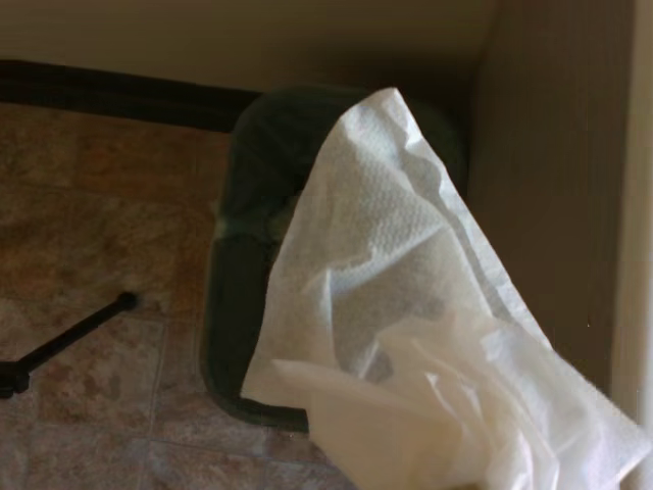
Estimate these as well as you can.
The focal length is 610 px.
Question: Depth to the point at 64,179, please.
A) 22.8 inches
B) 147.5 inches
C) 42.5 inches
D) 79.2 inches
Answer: C) 42.5 inches

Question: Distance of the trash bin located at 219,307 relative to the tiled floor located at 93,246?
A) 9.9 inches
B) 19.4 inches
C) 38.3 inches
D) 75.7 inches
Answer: B) 19.4 inches

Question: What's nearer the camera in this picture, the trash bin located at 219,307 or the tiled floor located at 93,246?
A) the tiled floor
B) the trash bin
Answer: B) the trash bin

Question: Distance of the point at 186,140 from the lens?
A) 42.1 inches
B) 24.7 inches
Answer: A) 42.1 inches

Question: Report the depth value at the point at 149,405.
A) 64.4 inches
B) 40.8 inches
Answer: B) 40.8 inches

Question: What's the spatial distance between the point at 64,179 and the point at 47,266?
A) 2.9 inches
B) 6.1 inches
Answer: B) 6.1 inches

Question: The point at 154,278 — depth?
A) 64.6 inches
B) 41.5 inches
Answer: B) 41.5 inches

